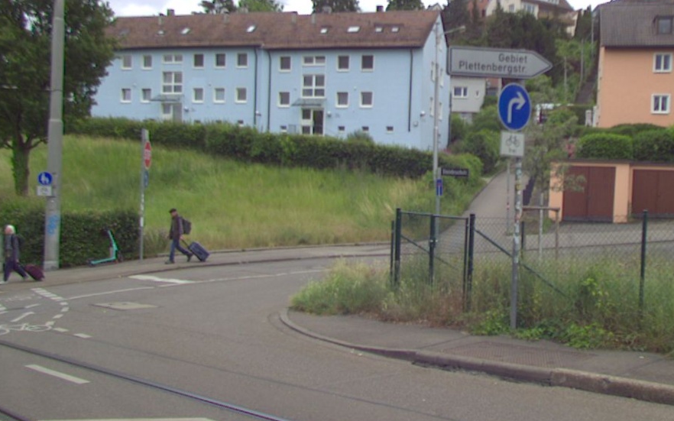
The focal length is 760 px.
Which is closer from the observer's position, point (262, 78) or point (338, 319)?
point (338, 319)

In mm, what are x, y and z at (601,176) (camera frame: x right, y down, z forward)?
(12203, -1559, 34340)

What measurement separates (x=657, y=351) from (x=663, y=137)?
3726cm

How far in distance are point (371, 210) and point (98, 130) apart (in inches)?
1262

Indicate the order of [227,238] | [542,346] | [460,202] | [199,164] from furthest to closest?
[199,164]
[460,202]
[227,238]
[542,346]

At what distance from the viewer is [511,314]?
9.98 meters

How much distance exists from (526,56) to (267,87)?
52356 millimetres

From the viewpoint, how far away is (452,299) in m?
11.2

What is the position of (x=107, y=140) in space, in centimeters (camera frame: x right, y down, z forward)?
(-1494, -443, 5151)

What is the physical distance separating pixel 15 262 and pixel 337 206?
53.9ft

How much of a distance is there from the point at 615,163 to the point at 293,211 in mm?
14865

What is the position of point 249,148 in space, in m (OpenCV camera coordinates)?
(-5.36, -3.74, 48.16)

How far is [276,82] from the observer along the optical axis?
199ft

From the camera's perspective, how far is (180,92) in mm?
64319

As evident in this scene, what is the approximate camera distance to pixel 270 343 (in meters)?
10.2

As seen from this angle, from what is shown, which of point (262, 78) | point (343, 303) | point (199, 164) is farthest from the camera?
point (262, 78)

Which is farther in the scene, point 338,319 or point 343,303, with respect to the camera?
point 343,303

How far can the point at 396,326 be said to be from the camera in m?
11.0

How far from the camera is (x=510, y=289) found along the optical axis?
10304 mm

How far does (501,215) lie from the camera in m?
37.6

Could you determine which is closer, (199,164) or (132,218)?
(132,218)

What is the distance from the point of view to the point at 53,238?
24301mm

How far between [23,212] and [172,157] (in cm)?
2511
